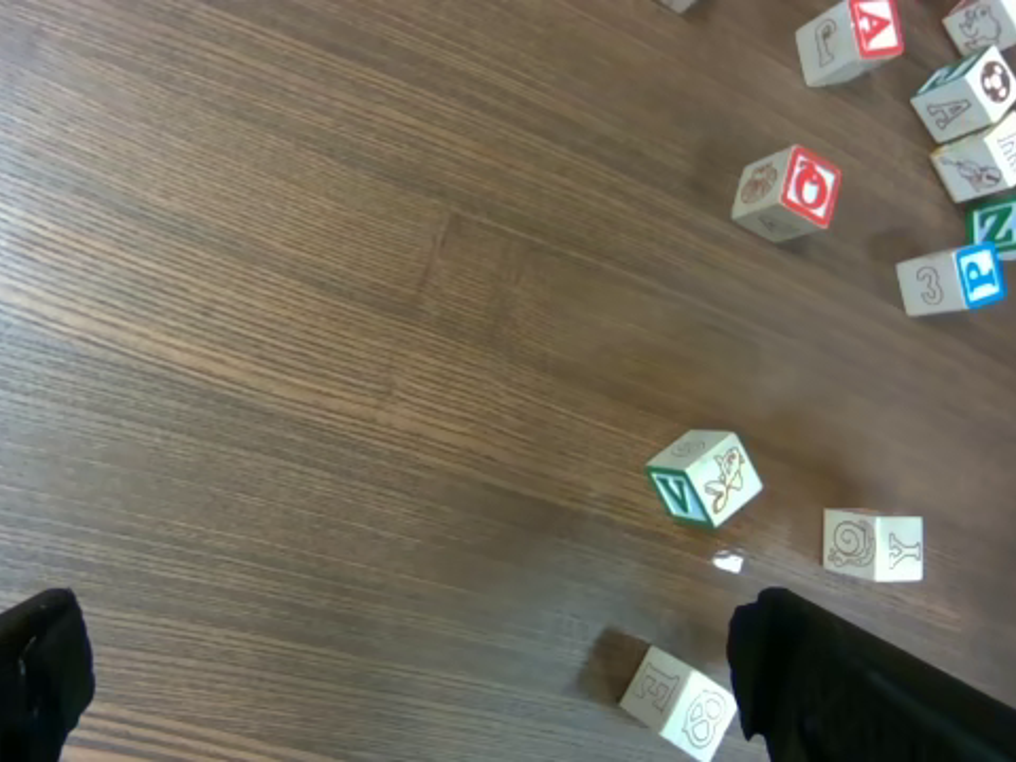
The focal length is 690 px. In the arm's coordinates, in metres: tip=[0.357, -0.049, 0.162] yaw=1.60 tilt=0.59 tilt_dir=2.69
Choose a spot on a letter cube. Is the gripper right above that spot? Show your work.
Letter cube: pixel (966, 96)
Where the gripper would land: (278, 497)
Error right in the picture ≈ 0.339 m
Error up in the picture ≈ 0.198 m
Picture right, in the arm's axes = (cos(yaw), sin(yaw)) = (cos(1.60), sin(1.60)) = (-0.029, 1.000)
Picture up, in the arm's axes = (-sin(yaw), cos(yaw)) = (-1.000, -0.029)
Move = error right × picture right + error up × picture up = 0.339 × (-0.029, 1.000) + 0.198 × (-1.000, -0.029) = (-0.208, 0.333) m
Goal = tip + move = (0.357, -0.049) + (-0.208, 0.333) = (0.149, 0.284) m
Distance to move = √((-0.208)² + 0.333²) = 0.393 m
Lined up (within 0.02 m)? 0.393 ≥ 0.02, so no
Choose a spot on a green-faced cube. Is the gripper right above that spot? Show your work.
Green-faced cube: pixel (703, 477)
Where the gripper would land: (278, 497)
Error right in the picture ≈ 0.170 m
Error up in the picture ≈ 0.007 m
Picture right, in the arm's axes = (cos(yaw), sin(yaw)) = (cos(1.60), sin(1.60)) = (-0.029, 1.000)
Picture up, in the arm's axes = (-sin(yaw), cos(yaw)) = (-1.000, -0.029)
Move = error right × picture right + error up × picture up = 0.170 × (-0.029, 1.000) + 0.007 × (-1.000, -0.029) = (-0.012, 0.170) m
Goal = tip + move = (0.357, -0.049) + (-0.012, 0.170) = (0.345, 0.121) m
Distance to move = √((-0.012)² + 0.170²) = 0.170 m
Lined up (within 0.02 m)? 0.170 ≥ 0.02, so no
